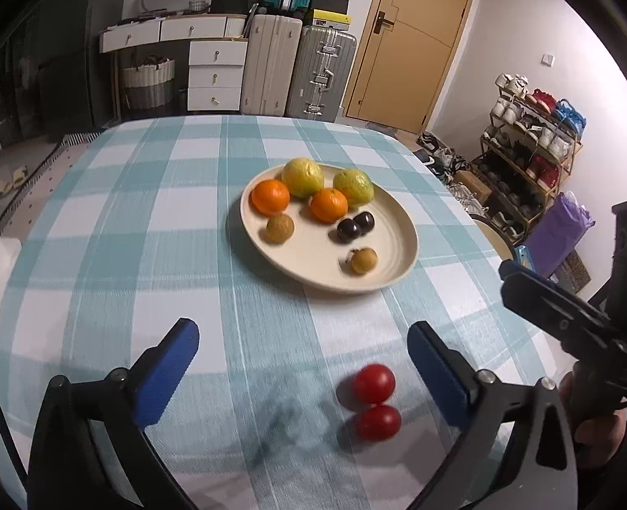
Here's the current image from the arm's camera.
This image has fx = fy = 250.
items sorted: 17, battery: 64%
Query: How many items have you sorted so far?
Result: 17 items
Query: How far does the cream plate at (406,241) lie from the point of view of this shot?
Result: ~326 millimetres.
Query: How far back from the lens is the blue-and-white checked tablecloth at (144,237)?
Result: ~251 millimetres.
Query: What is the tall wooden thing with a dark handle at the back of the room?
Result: A door
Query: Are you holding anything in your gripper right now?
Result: No, my gripper is open and isn't holding anything.
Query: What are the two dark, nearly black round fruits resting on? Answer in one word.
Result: Plate
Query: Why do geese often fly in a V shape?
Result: Flying in a V helps geese save energy, because each bird gets lift from the air moved by the one ahead.
